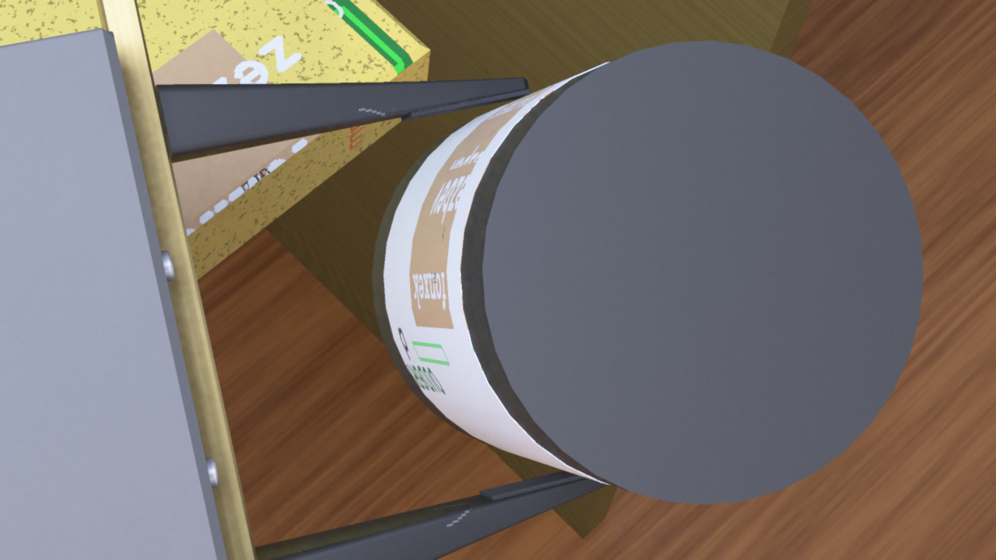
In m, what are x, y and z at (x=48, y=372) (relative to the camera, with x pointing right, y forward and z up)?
(-0.070, 0.304, -0.014)

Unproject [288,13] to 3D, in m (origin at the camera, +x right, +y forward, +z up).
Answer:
(-0.055, 0.512, 0.070)

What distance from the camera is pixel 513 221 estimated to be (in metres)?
0.28

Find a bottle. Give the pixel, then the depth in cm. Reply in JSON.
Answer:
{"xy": [657, 274], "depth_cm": 28.1}

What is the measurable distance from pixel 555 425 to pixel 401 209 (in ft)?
0.27

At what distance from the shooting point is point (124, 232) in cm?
30.6

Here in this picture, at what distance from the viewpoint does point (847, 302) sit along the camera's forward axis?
0.29 metres

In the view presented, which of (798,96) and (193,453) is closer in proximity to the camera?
(798,96)

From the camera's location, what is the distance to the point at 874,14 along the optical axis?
1404 millimetres

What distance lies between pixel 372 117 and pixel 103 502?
0.260 feet

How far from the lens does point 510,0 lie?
2.781 feet

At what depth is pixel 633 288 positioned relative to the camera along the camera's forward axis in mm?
280

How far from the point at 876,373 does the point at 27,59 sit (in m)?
0.14

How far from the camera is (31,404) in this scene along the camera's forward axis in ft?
0.99

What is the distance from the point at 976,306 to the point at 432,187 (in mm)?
1029

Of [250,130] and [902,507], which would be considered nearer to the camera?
[250,130]

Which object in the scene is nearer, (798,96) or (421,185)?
(798,96)

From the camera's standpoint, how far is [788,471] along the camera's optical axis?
285mm
